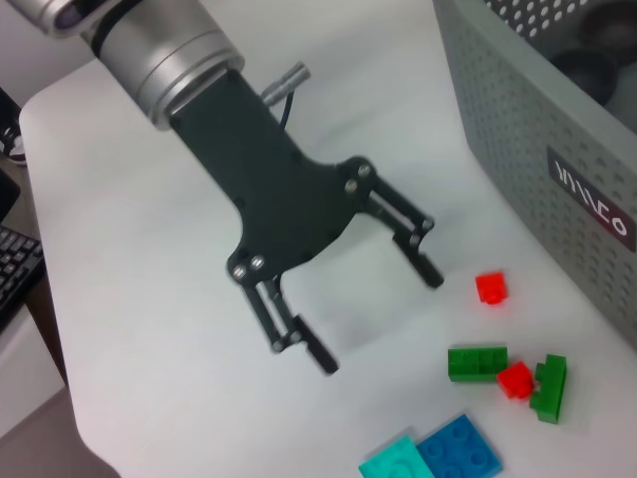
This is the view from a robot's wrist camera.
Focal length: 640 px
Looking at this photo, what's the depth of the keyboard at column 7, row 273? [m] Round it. The keyboard at column 7, row 273 sits about 0.79 metres away.
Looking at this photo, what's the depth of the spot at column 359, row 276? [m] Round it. The spot at column 359, row 276 sits about 0.41 metres away.
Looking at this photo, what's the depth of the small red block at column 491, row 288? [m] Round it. The small red block at column 491, row 288 sits about 0.36 metres away.
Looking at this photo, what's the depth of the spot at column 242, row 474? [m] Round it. The spot at column 242, row 474 sits about 0.36 metres away.
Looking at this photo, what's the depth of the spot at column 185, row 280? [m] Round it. The spot at column 185, row 280 sits about 0.46 metres away.
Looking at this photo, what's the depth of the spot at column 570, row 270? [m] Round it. The spot at column 570, row 270 sits about 0.34 metres away.
